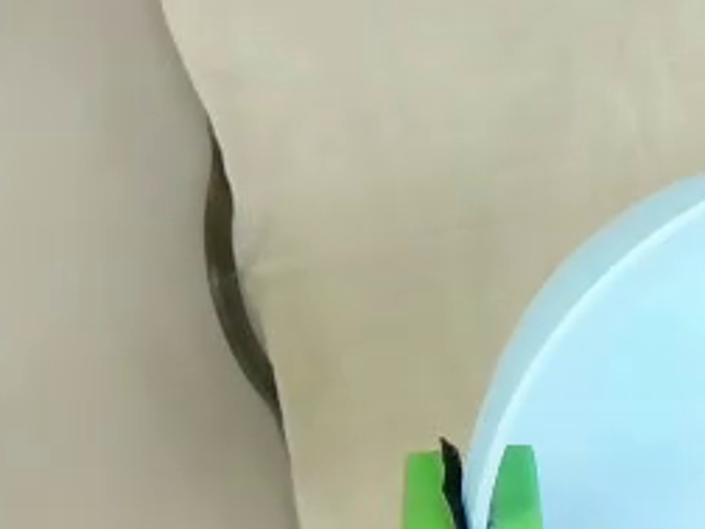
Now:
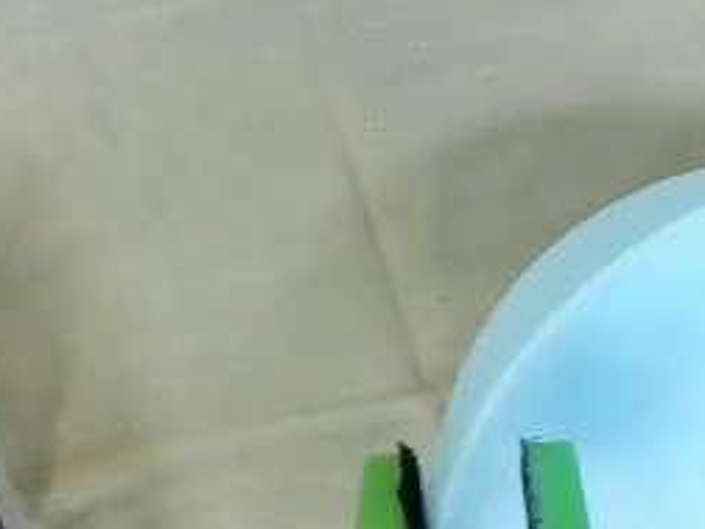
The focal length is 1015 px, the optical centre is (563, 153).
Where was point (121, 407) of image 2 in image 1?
[290, 233]
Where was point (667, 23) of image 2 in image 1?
[527, 79]
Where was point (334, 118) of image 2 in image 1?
[392, 113]
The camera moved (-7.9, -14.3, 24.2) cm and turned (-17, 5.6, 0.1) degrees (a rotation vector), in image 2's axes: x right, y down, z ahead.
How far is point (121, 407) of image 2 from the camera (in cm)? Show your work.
Match in image 1: (290, 233)
Lens distortion: too large to triangulate
Depth ≈ 18.0 cm
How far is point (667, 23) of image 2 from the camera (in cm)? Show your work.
Match in image 1: (527, 79)
Lens distortion: small
With the camera's turn undone = (527, 79) rotated by (17, -5.6, -0.1) degrees = (420, -242)
Shift in y = -242 - 23 = -265 px
Pixels from centre = -242 - 153 = -395 px
Depth = (focal length * move down - pixels from centre * move ahead) / shift = (1015 * (-14.3) - (-395) * 24.2) / (-265) = (-14514.5 - (-9559)) / (-265) = -4955.5 / (-265) = 18.7 cm
